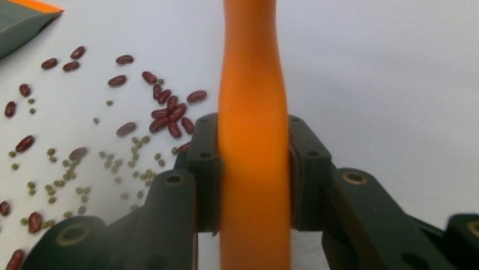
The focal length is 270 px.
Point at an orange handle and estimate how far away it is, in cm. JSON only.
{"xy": [255, 226], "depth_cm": 7.7}
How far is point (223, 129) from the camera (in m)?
0.087
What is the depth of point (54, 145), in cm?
22.2
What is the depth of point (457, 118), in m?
0.173
